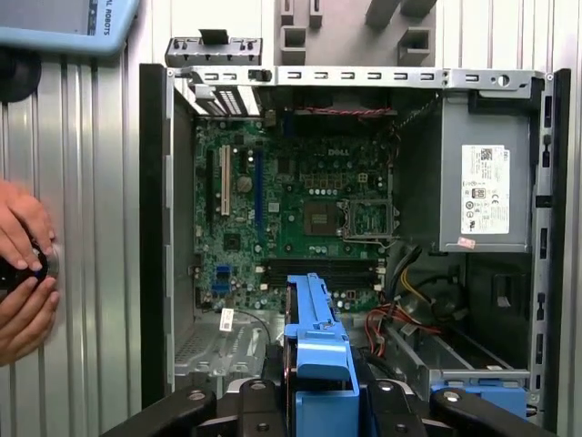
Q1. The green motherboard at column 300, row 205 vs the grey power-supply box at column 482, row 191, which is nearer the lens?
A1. grey power-supply box

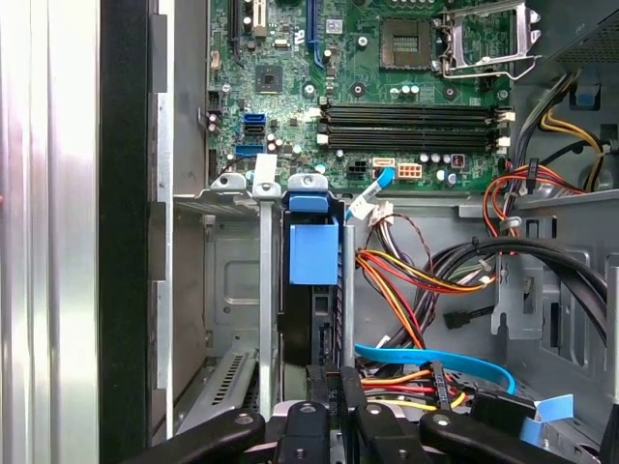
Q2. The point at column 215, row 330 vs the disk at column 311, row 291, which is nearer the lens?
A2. disk at column 311, row 291

